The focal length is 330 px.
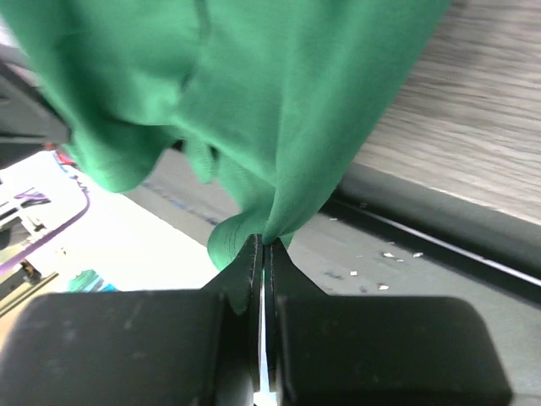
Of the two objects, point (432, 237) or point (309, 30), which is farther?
point (432, 237)

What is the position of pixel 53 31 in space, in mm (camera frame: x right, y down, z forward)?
(-115, -90, 173)

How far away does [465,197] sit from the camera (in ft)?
0.408

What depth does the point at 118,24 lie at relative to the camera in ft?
0.569

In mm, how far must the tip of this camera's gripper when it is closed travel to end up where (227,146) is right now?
61

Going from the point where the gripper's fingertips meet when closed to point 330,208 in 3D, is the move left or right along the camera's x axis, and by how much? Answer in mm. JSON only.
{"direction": "right", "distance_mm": 35}

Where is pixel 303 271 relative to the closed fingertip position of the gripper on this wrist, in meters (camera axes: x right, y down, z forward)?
(0.024, 0.028, 0.075)

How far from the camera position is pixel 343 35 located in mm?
109

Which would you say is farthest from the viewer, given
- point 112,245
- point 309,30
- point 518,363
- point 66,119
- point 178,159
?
point 112,245

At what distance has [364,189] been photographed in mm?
171

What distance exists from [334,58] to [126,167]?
157 millimetres

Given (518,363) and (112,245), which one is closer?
(518,363)

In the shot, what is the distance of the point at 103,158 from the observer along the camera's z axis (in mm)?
207

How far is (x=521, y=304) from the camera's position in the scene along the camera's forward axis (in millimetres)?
138

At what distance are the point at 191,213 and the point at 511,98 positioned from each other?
0.233m

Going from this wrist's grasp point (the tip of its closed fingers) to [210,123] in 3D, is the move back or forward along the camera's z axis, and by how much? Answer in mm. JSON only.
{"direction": "forward", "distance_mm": 28}

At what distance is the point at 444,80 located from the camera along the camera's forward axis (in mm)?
105

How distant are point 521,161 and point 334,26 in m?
0.075

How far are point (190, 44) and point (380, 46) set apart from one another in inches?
3.93

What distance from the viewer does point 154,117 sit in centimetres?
19.8

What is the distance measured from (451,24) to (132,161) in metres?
0.191

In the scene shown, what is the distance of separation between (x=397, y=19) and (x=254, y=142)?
0.291ft

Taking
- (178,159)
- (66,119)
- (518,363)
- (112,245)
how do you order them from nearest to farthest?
(518,363), (66,119), (178,159), (112,245)

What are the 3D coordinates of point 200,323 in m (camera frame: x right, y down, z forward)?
(-0.007, 0.012, 0.033)

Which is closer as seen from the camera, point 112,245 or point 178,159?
point 178,159

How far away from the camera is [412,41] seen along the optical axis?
0.100 metres

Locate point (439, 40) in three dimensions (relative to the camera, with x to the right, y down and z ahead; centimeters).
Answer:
(5.1, -4.9, 10.0)
